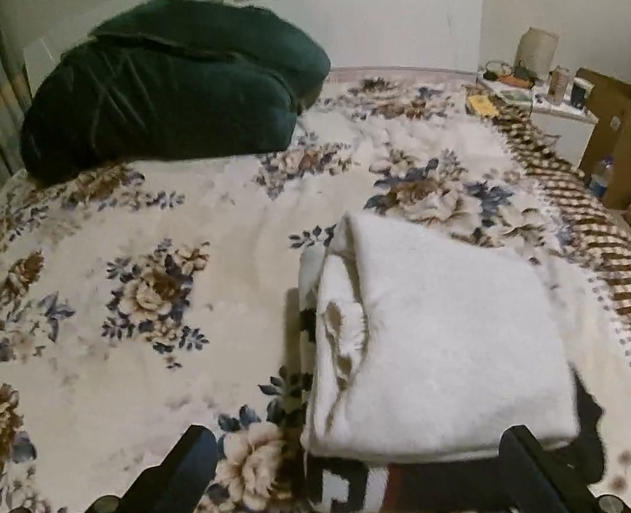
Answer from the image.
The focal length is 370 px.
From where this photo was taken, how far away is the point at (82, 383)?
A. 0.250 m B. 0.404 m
B

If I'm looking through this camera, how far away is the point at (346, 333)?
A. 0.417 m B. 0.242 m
B

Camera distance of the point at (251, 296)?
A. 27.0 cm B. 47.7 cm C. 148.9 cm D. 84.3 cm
B

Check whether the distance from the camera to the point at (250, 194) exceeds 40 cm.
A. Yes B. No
A

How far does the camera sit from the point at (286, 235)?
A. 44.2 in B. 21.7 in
B

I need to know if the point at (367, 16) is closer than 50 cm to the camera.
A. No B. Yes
A

